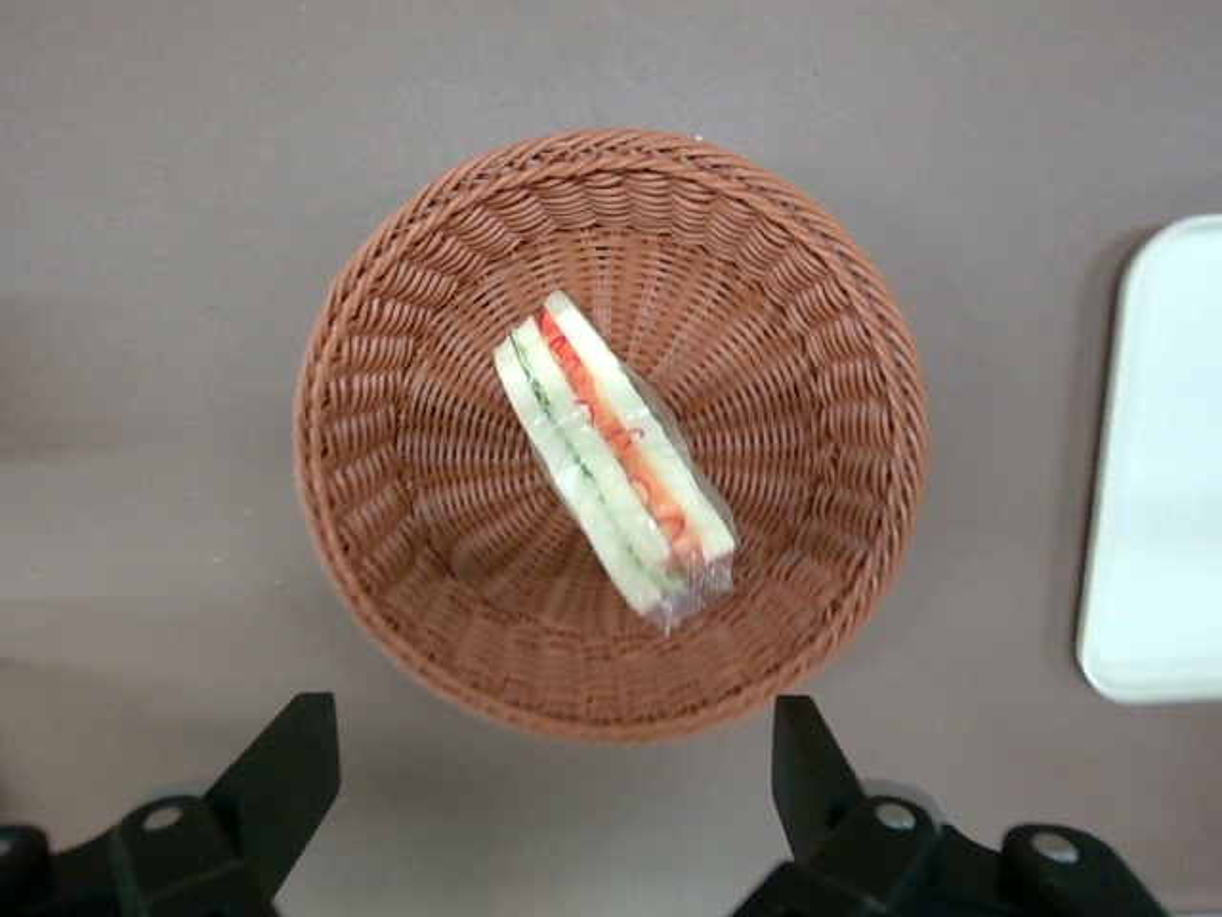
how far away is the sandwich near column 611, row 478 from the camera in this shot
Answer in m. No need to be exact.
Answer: 0.29 meters
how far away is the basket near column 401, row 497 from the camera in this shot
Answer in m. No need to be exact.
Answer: 0.39 meters
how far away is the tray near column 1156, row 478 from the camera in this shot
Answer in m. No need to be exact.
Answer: 0.40 meters
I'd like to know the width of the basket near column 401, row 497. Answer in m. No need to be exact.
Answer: 0.29 meters
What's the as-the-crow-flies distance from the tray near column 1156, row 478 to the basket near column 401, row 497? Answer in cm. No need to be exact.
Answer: 41 centimeters
